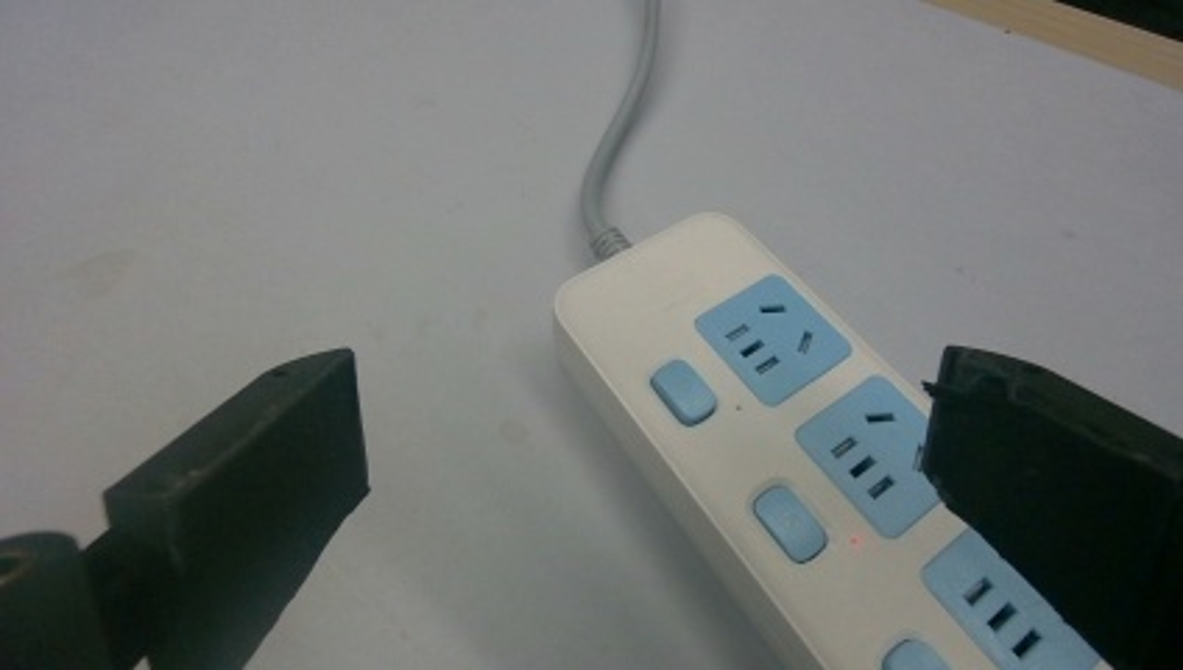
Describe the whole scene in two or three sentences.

A white power strip with blue sockets and blue switches lies on a pale grey surface, with a grey cable running from its end toward the top of the view. Two dark gripper fingers reach in from the left and right, the right one covering part of the strip. A strip of light wood-coloured material is visible in the upper right corner.

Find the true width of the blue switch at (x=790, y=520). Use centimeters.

1.1 cm

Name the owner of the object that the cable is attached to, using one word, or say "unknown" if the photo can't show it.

Unknown

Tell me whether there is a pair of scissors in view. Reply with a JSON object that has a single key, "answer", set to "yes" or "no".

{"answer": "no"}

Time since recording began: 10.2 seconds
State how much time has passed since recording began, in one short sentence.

Recording began 10.2 seconds ago.

